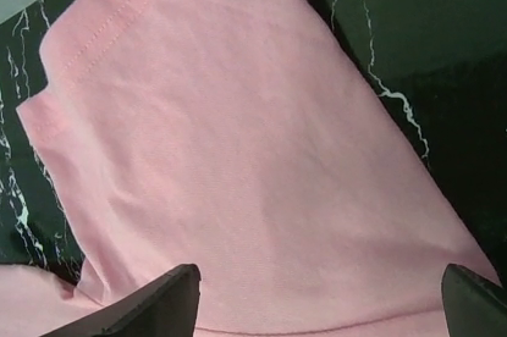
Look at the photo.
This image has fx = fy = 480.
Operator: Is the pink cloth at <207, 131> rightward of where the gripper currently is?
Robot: no
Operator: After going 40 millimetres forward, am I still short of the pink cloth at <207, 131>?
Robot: yes
